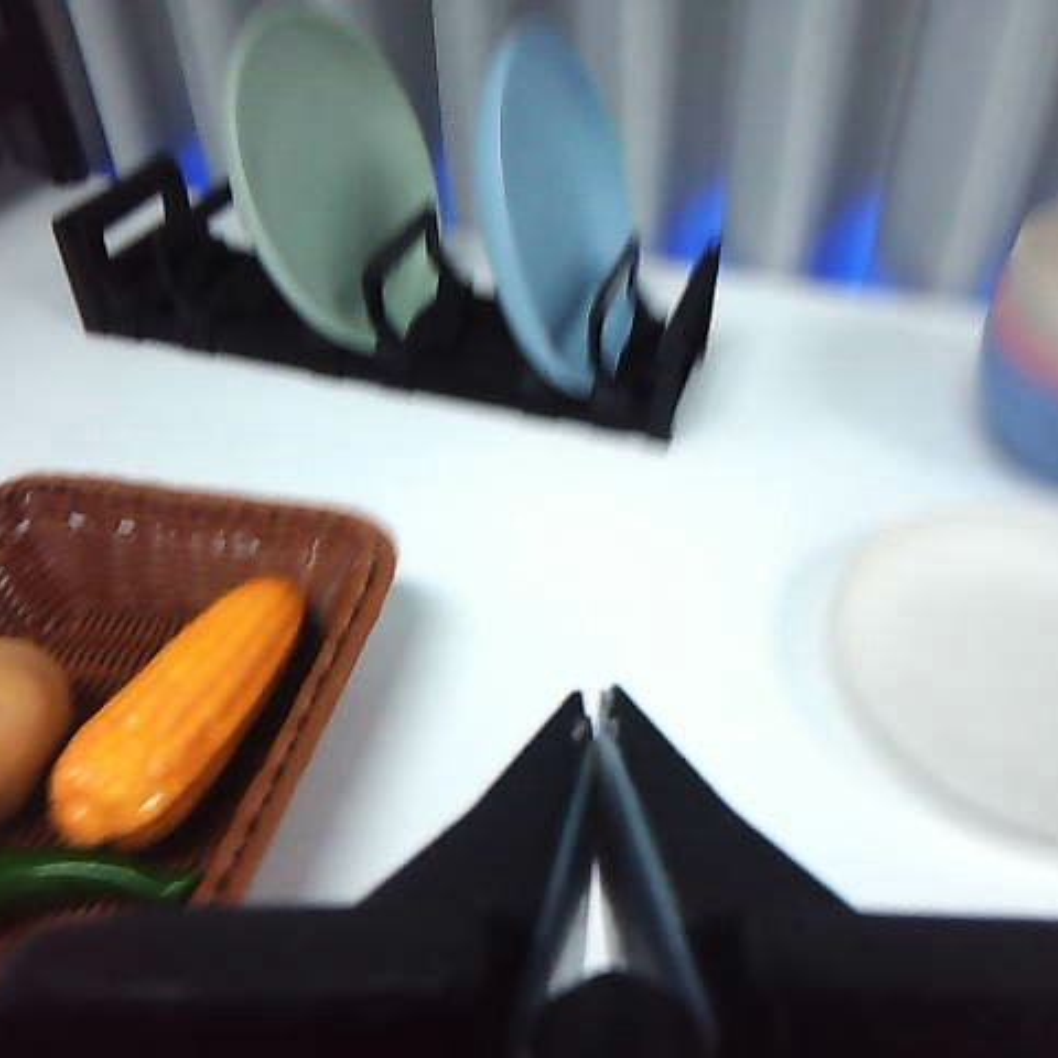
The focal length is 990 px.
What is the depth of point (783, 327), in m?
0.73
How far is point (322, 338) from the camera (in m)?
0.65
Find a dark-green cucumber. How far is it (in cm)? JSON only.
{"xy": [7, 889], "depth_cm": 33.1}
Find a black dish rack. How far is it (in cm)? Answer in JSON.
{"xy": [391, 333], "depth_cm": 62.8}
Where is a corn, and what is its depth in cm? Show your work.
Pixel: (173, 710)
Edge pixels: (64, 842), (306, 600)
Apparent size = sqrt((306 - 64)^2 + (842 - 600)^2) = 342 px
Physical size ≈ 13.3 cm
Distance from the camera = focal length * physical size / apparent size = 990 * 13.3 / 342 = 38.5 cm
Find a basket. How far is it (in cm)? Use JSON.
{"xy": [307, 549], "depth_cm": 44.4}
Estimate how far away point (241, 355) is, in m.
0.66
